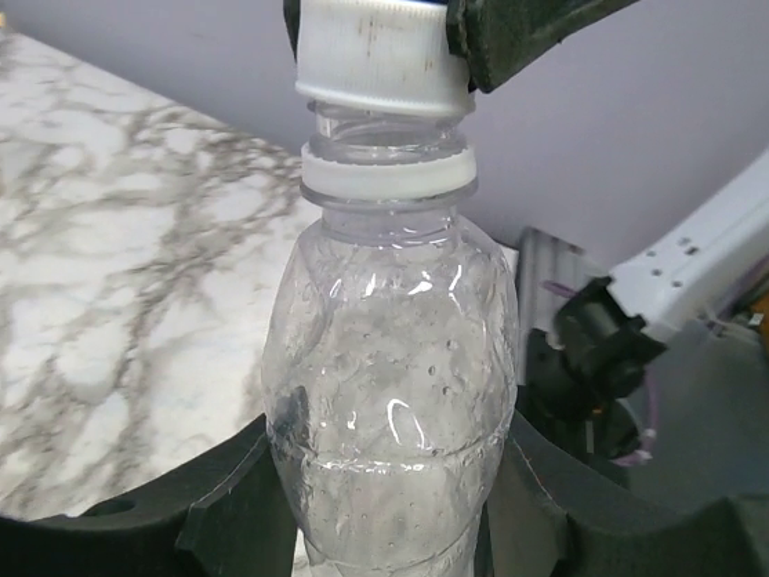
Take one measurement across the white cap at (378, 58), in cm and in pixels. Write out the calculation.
True span ≈ 2.6 cm
Edge pixels: (297, 58), (460, 58)
Apparent span = 460 - 297 = 163 px
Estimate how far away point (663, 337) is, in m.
0.44
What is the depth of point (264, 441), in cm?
10.9
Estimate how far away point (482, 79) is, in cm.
8.1
